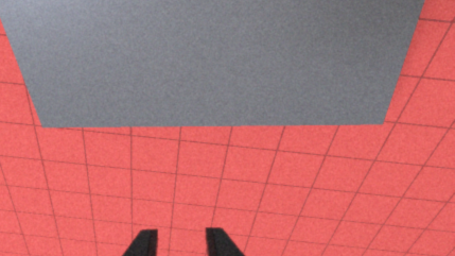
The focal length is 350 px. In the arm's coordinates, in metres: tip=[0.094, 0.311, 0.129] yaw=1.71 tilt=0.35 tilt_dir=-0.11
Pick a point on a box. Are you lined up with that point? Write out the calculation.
Box: at (215, 28)
Where the gripper would land: (195, 53)
Error right in the image ≈ 0.011 m
Error up in the image ≈ 0.016 m
Image right, in the arm's axes = (cos(yaw), sin(yaw)) = (cos(1.71), sin(1.71)) = (-0.139, 0.990)
Image up, in the arm's axes = (-sin(yaw), cos(yaw)) = (-0.990, -0.139)
Move = error right × image right + error up × image up = 0.011 × (-0.139, 0.990) + 0.016 × (-0.990, -0.139) = (-0.017, 0.009) m
Goal = tip + move = (0.094, 0.311) + (-0.017, 0.009) = (0.077, 0.320) m
Distance to move = √((-0.017)² + 0.009²) = 0.019 m
Lined up (within 0.02 m)? 0.019 < 0.02, so yes
